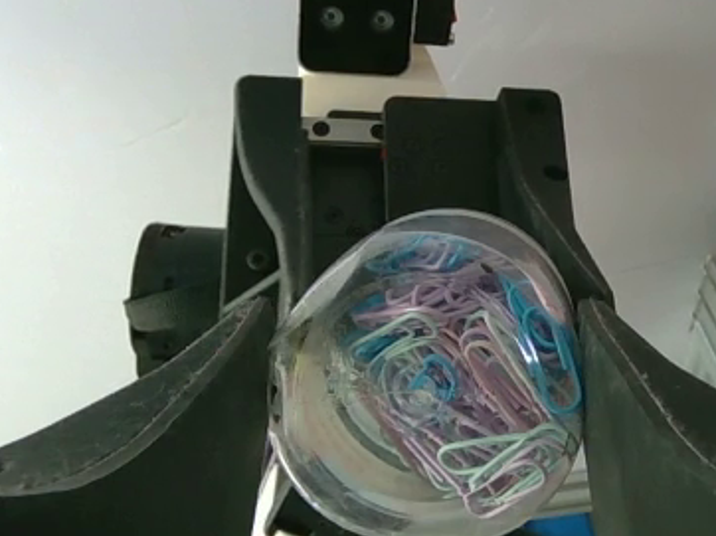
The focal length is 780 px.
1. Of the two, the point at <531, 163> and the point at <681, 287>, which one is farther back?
The point at <681, 287>.
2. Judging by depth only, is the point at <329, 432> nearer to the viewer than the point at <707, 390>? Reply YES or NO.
NO.
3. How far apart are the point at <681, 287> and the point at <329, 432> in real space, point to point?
About 22.5 inches.
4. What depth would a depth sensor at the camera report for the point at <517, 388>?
About 5.6 inches.
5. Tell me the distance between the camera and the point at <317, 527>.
About 14.0 inches.
